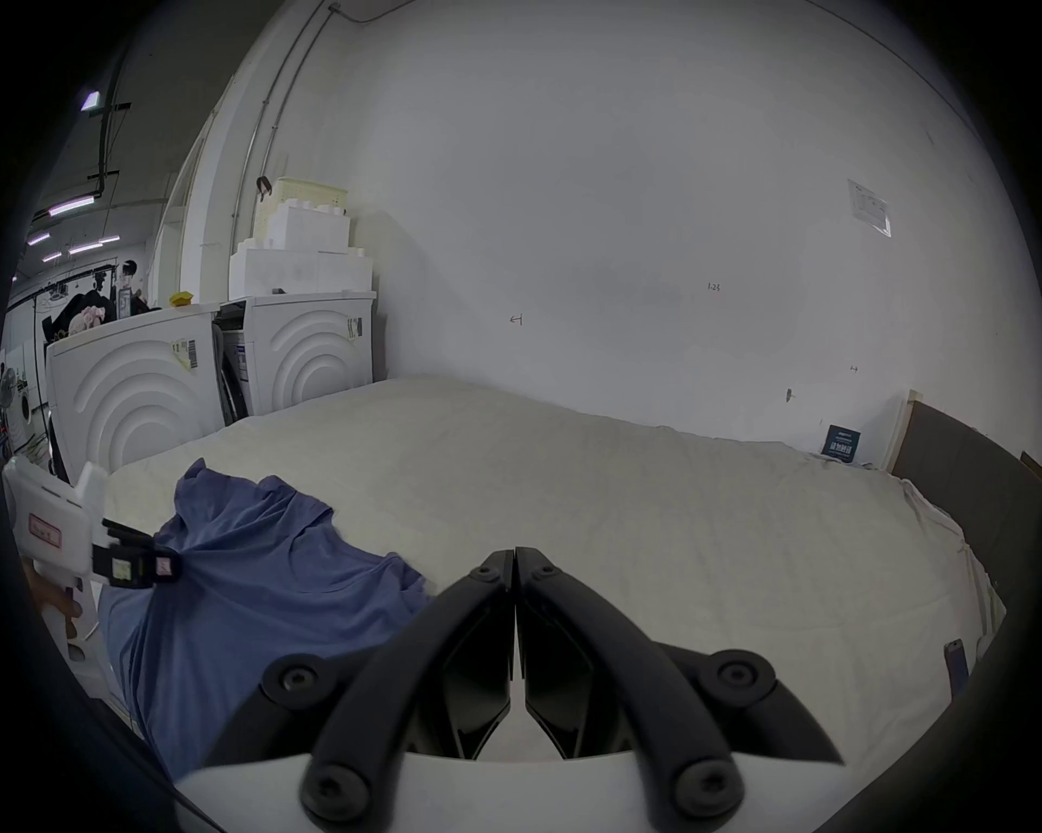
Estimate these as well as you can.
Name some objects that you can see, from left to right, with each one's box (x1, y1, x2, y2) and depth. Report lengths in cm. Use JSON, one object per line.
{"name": "white washing machine", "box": [219, 291, 376, 416], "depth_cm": 79.7}
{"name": "white foam block", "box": [228, 248, 373, 299], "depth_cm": 105.5}
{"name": "white foam block", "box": [267, 200, 350, 253], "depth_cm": 72.4}

